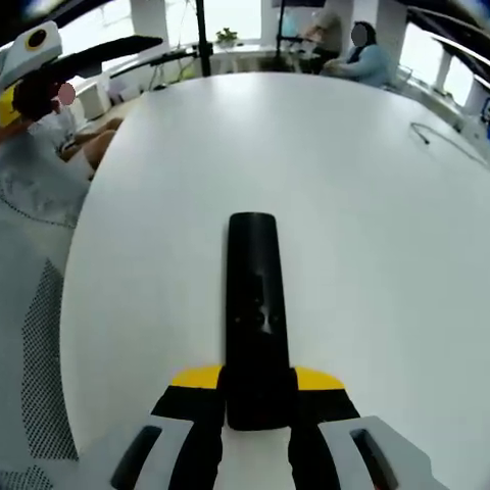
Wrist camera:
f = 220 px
Operator: To grasp the long black remote control, what opening width is needed?
Robot: 34 millimeters
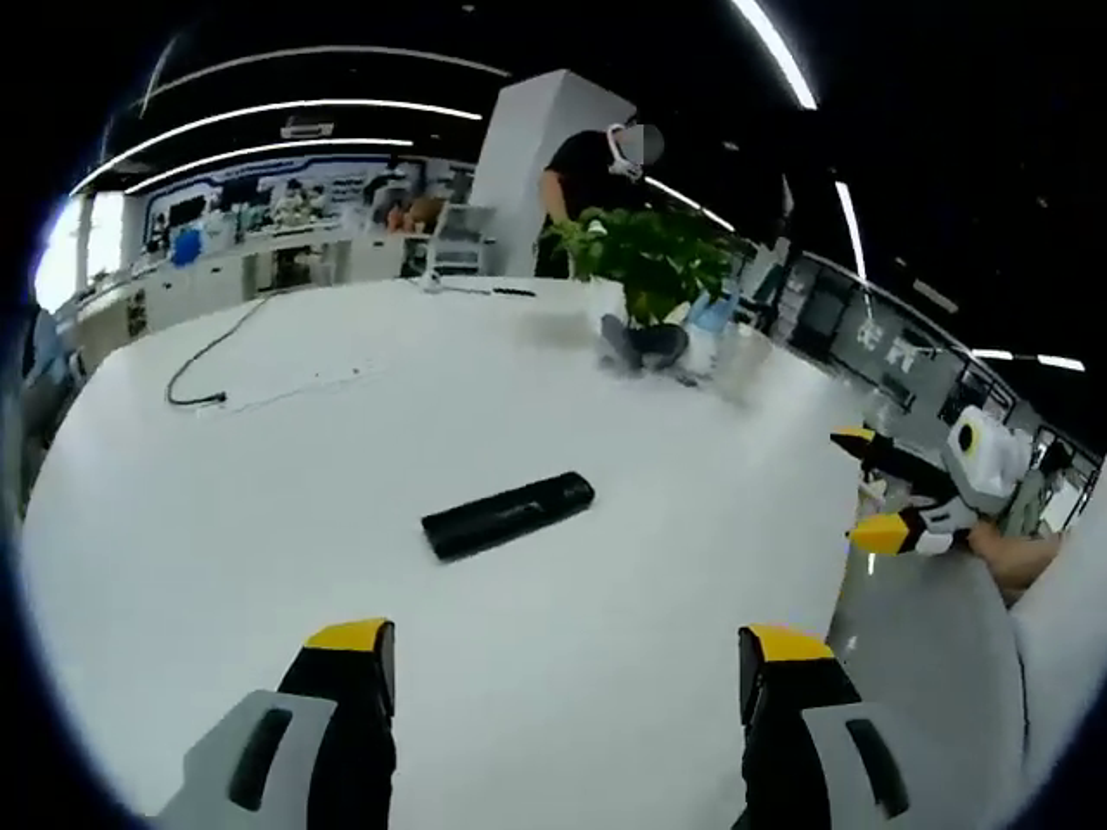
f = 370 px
Operator: To grasp the black remote control @ (471, 528), what opening width is needed?
Robot: 36 millimeters
